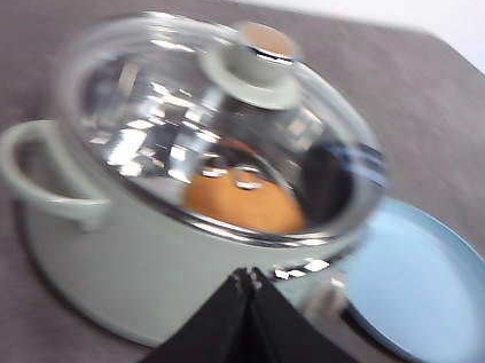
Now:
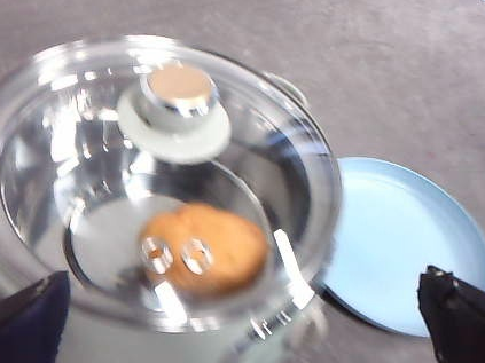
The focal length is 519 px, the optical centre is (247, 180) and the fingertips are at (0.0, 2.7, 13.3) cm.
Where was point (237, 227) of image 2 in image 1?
[279, 195]
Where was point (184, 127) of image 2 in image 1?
[259, 78]
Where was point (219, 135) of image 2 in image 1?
[287, 96]
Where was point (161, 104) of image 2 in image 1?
[247, 46]
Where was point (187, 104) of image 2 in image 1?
[269, 53]
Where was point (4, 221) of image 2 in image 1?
[80, 122]
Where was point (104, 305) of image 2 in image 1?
[155, 192]
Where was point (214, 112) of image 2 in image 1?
[287, 78]
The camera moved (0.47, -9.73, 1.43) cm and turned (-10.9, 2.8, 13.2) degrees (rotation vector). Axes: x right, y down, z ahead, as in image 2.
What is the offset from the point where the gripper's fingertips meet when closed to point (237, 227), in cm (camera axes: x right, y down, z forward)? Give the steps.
Same point in image 1: (279, 195)
Lens distortion: small
With the camera's turn undone = (279, 195) rotated by (10.9, -2.8, -13.2) degrees = (245, 92)
Disparity in y = 92 - 227 = -135 px
Pixels from centre = 92 - 180 = -88 px
Depth = (focal length × move down - pixels from centre × move ahead) / disparity = (519 × (-9.73) - (-88) × 1.43) / (-135) = (-5049.87 - (-125.84)) / (-135) = -4924.03 / (-135) = 36.5 cm
Right of the camera = (x - centre x) × depth / focal length = (237 - 247) × 36.5 / 519 = -0.7 cm
Down from the camera = (y - centre y) × depth / focal length = (227 - 180) × 36.5 / 519 = 3.3 cm
Offset = (right, down, depth) - fingertips = (-0.7, 3.3, 36.5) - (0.0, 2.7, 13.3) = (-0.7, 0.6, 23.2) cm
Is that point where the fingertips would close? no
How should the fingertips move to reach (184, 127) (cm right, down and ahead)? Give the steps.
Same point in image 1: (259, 78)
Lens distortion: small
With the camera's turn undone = (259, 78) rotated by (10.9, -2.8, -13.2) degrees = (197, -26)
Disparity in y = -26 - 127 = -153 px
Pixels from centre = -26 - 180 = -206 px
Depth = (focal length × move down - pixels from centre × move ahead) / disparity = (519 × (-9.73) - (-206) × 1.43) / (-153) = (-5049.87 - (-294.58)) / (-153) = -4755.29 / (-153) = 31.1 cm
Right of the camera = (x - centre x) × depth / focal length = (184 - 247) × 31.1 / 519 = -3.8 cm
Down from the camera = (y - centre y) × depth / focal length = (127 - 180) × 31.1 / 519 = -3.2 cm
Offset = (right, down, depth) - fingertips = (-3.8, -3.2, 31.1) - (0.0, 2.7, 13.3) = (-3.8, -5.9, 17.8) cm
Is that point where the fingertips would close? no
